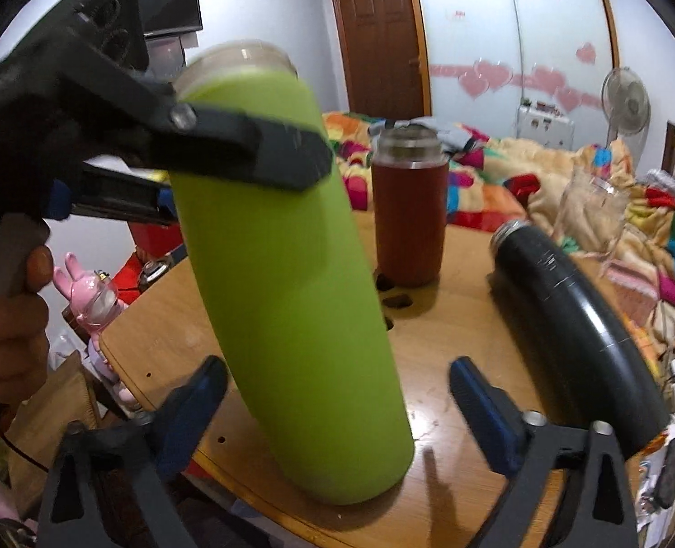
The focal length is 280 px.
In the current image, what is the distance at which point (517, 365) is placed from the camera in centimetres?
15.8

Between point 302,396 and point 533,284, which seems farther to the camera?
point 533,284

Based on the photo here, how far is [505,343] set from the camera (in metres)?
0.175

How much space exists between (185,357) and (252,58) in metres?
0.214

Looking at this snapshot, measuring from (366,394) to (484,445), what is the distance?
1.88 inches

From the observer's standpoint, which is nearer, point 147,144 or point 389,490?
point 147,144

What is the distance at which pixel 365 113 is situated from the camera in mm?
2569

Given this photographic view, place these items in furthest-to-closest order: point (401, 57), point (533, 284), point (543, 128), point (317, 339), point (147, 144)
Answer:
point (401, 57) → point (543, 128) → point (533, 284) → point (317, 339) → point (147, 144)

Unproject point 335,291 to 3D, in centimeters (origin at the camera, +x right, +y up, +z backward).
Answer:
(-0.1, -0.5, -8.1)

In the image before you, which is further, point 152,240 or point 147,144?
point 152,240

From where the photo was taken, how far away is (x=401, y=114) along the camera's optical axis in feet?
7.909

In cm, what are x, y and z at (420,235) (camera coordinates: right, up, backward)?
(6.3, 2.9, -20.4)

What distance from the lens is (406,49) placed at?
193.2 centimetres

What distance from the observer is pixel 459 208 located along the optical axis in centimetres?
46.6

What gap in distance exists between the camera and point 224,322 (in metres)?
0.080

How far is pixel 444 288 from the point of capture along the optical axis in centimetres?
23.0

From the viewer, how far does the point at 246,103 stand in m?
0.066

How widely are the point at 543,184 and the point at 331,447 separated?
617 millimetres

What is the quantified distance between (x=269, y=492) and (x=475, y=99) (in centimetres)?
226.0

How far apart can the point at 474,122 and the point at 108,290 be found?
7.361ft

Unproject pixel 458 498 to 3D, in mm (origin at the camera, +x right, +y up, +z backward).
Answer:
(64, -116, -100)

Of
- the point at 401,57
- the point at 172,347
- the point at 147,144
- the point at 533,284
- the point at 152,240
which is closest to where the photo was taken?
the point at 147,144

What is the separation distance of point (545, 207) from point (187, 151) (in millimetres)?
610
